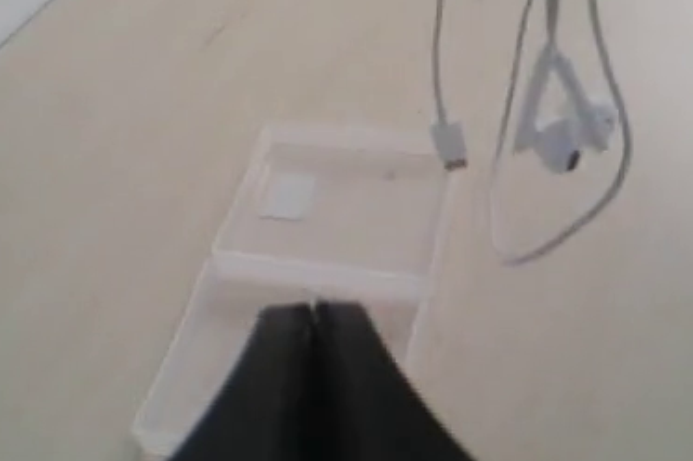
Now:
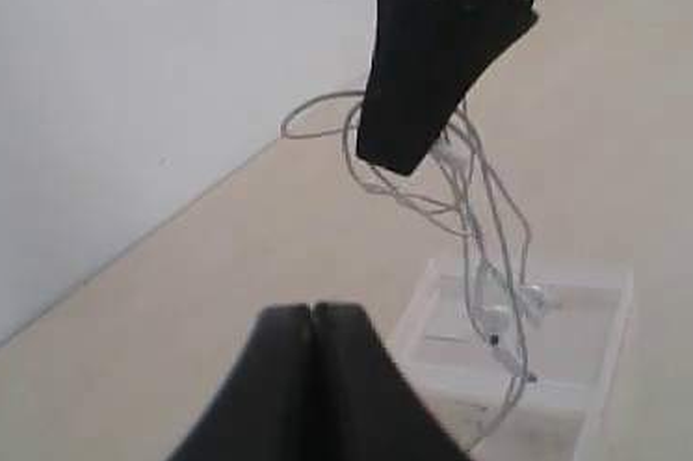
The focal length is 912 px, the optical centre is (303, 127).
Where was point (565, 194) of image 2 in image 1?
[400, 47]
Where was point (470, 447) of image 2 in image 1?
hidden
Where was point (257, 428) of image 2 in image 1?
on the gripper
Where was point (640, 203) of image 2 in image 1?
[473, 59]
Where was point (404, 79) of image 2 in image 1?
moved
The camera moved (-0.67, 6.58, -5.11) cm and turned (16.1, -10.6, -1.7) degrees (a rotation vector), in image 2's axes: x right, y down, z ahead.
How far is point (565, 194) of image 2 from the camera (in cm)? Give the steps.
In image 1: (400, 47)
Lens distortion: small
With the camera's turn undone = (400, 47) rotated by (-16.1, 10.6, 1.7) degrees = (579, 314)
Shift in y = 314 − 194 = 120 px
Pixels from centre = 314 − 127 = 187 px
Depth = (focal length × move down − pixels from centre × move ahead) ÷ shift = (912 × 6.58 − 187 × (-5.11)) ÷ 120 = (6000.96 − (-955.57)) ÷ 120 = 6956.53 ÷ 120 = 58.0 cm
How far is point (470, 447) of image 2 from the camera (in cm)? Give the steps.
In image 1: hidden, so can't triangulate
Depth by eye ≈ 42.5 cm
